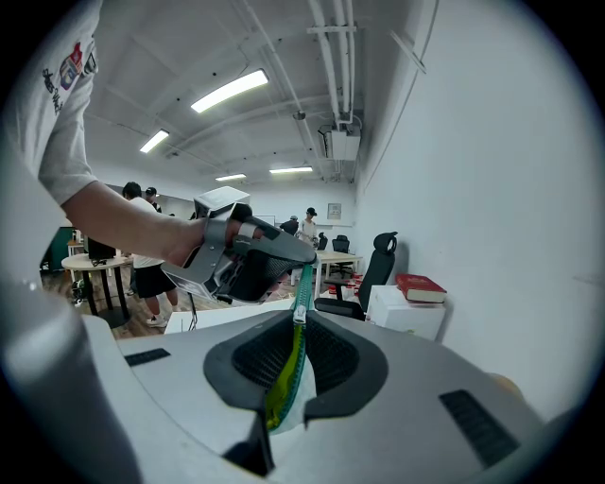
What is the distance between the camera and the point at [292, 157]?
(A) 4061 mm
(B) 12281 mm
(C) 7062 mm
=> A
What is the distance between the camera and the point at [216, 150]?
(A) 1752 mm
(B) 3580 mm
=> B
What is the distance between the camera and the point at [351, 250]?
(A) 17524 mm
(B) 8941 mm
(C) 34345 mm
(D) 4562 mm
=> D
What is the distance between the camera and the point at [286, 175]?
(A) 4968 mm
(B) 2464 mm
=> A
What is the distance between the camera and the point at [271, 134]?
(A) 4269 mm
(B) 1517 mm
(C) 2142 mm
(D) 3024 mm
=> D
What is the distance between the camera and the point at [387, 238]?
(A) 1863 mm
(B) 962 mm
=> B
